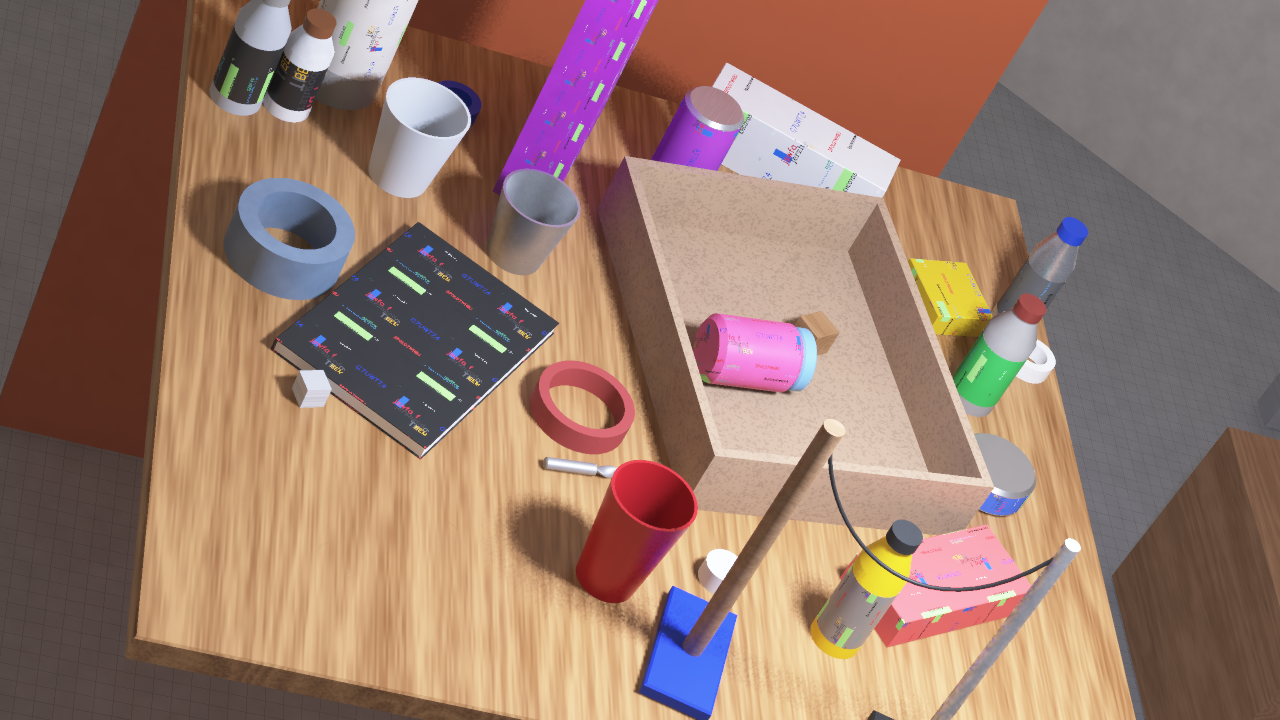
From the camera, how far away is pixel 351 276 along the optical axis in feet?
8.577

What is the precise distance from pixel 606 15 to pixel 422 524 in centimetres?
53.5

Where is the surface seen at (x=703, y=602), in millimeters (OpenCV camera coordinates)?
(57, 216, 2496)

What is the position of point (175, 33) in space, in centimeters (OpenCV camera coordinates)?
(-53.1, -37.3, 319.9)

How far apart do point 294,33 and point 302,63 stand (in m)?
0.031

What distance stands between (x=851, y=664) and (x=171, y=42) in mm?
1179

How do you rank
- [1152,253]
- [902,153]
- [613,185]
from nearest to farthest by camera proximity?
1. [613,185]
2. [902,153]
3. [1152,253]

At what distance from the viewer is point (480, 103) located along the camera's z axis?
2.867 metres

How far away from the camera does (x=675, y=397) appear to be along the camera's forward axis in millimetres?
2634

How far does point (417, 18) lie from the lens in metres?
3.204

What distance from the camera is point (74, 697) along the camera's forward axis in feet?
11.062

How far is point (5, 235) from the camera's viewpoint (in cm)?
387.0

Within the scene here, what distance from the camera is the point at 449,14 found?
10.506ft

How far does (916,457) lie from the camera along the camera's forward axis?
277.3cm

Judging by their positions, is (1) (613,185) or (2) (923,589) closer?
(2) (923,589)

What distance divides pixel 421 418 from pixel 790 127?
0.638 meters

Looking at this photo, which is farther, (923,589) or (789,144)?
(789,144)
